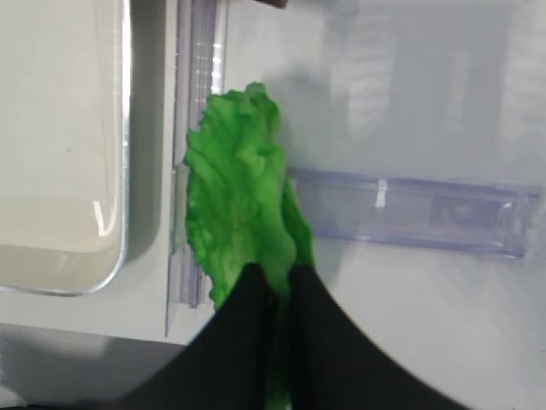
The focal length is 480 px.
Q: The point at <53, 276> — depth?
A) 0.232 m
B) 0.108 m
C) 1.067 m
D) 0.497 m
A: A
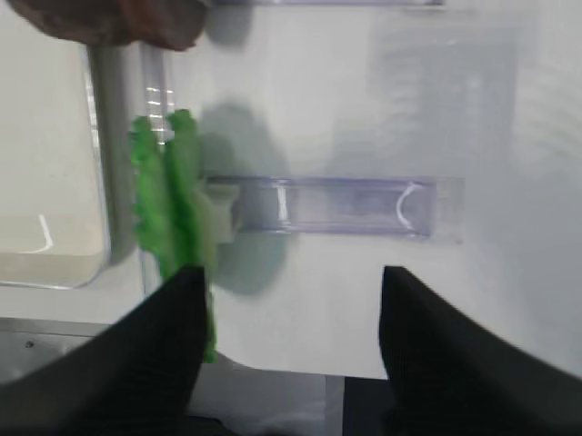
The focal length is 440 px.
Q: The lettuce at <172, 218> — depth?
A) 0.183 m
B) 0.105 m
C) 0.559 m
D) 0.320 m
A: A
